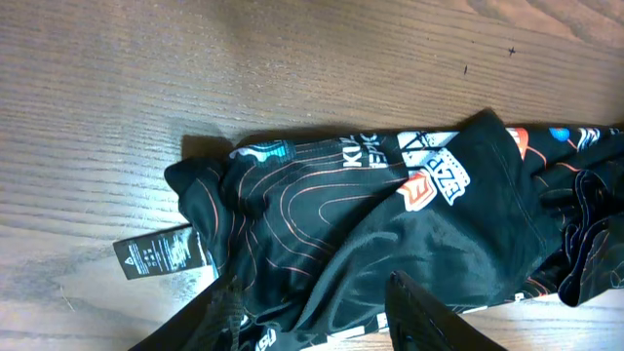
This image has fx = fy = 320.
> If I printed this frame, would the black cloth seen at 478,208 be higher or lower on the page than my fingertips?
Higher.
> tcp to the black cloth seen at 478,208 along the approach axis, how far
0.122 m.
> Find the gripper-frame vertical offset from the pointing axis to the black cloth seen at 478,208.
Down: 0.048 m.
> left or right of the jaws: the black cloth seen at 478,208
Right.
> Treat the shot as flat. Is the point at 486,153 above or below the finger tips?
Above.
